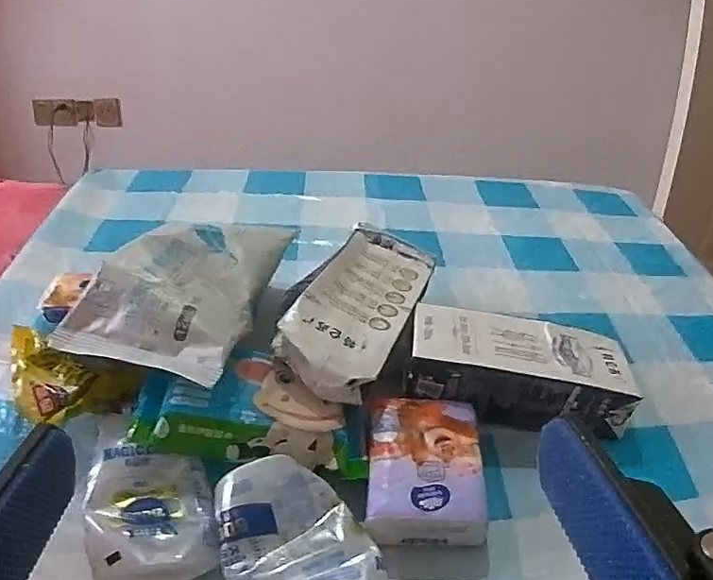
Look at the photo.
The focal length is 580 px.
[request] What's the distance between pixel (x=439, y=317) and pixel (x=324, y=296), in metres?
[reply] 0.065
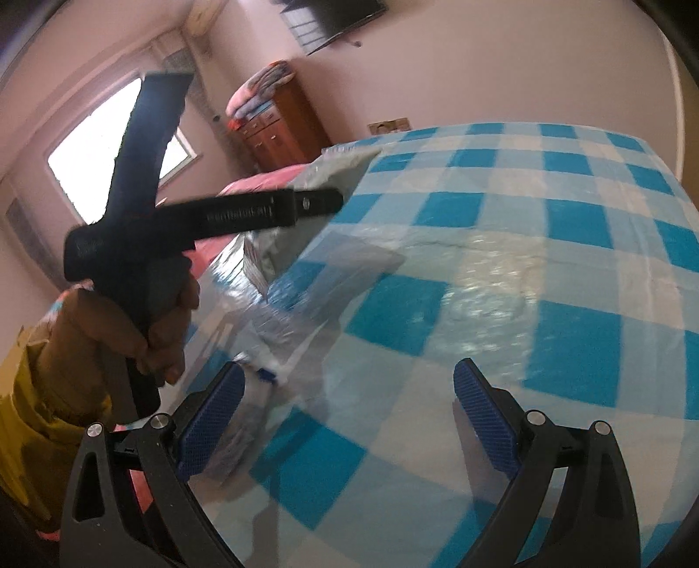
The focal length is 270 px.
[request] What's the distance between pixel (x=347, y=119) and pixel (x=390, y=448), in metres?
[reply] 2.056
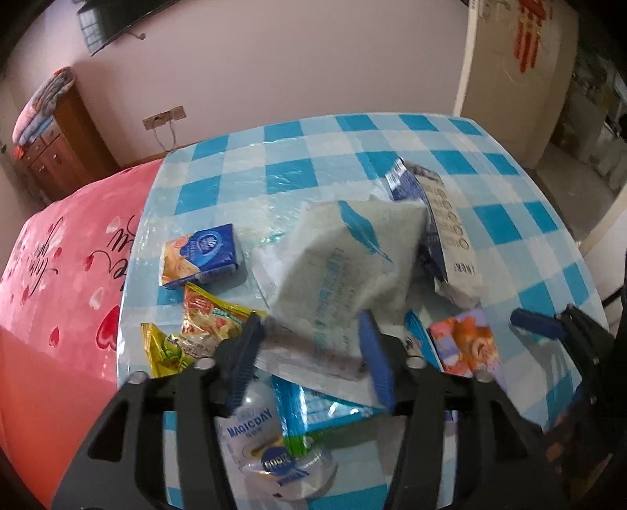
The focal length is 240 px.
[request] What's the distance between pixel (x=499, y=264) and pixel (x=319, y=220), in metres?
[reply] 0.192
